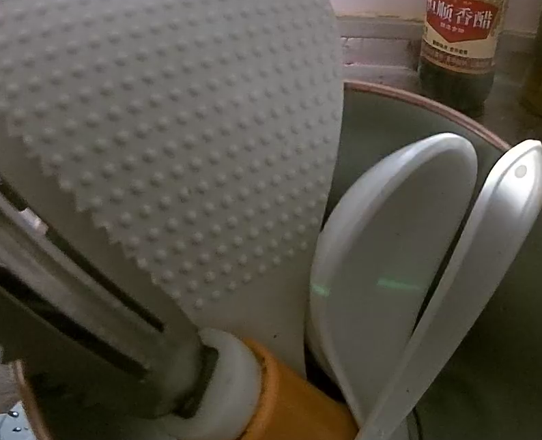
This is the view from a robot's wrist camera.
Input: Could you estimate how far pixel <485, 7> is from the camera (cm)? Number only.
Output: 23.9
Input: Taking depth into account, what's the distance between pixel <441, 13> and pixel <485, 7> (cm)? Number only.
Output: 3.4
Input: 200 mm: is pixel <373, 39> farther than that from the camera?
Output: Yes.
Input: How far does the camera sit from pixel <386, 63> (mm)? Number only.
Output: 355
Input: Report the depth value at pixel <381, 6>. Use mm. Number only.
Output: 328
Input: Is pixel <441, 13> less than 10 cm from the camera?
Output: No.
